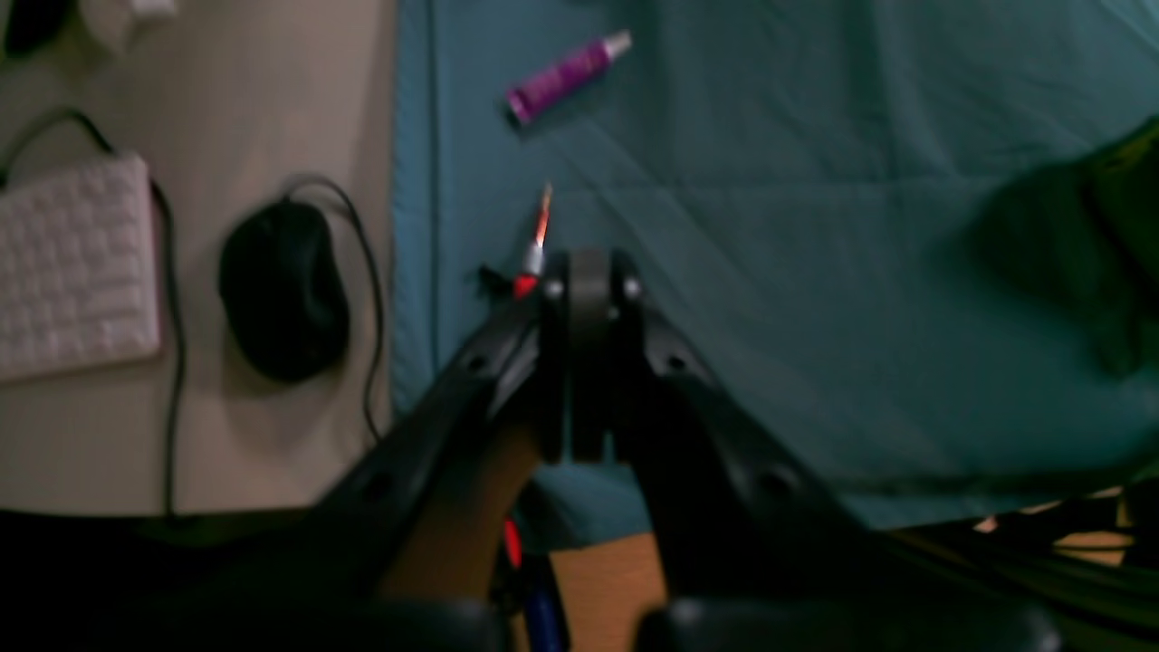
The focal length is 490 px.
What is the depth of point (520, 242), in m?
0.297
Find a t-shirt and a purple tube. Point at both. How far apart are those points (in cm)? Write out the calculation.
T-shirt: at (1087, 236), depth: about 28.0 cm
Purple tube: at (566, 77), depth: about 30.5 cm
Gap in the image plane: about 32.0 cm
Depth gap = 30.5 - 28.0 = 2.5 cm
Straight-line distance = sqrt(gap in the image plane^2 + depth gap^2) = sqrt(32.0^2 + 2.5^2) = 32.1 cm
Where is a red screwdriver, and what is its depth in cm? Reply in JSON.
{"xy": [537, 240], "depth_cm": 29.1}
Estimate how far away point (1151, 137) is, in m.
0.269
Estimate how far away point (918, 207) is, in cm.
28.8
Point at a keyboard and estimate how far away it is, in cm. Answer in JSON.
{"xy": [74, 263], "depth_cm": 29.3}
